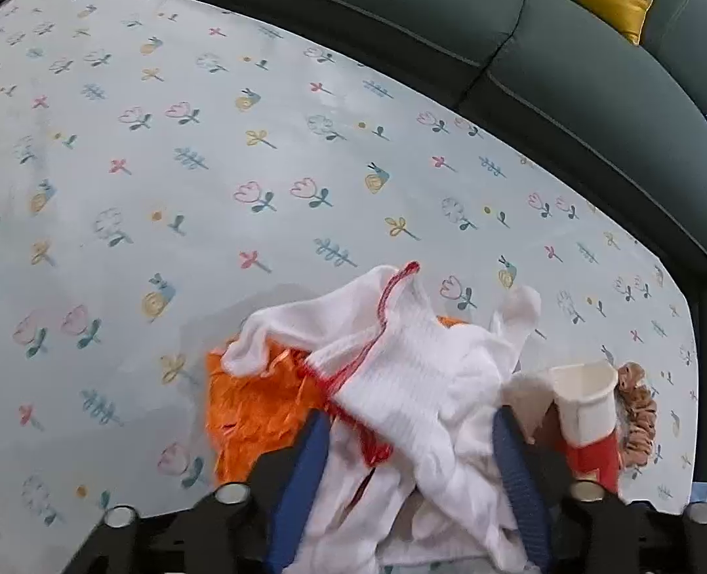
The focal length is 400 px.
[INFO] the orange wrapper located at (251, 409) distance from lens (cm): 15.5
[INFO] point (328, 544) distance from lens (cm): 11.8
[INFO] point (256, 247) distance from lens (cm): 19.7
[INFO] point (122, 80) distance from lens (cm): 21.0
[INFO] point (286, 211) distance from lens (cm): 20.8
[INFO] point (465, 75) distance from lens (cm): 57.0
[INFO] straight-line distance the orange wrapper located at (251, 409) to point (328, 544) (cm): 6.2
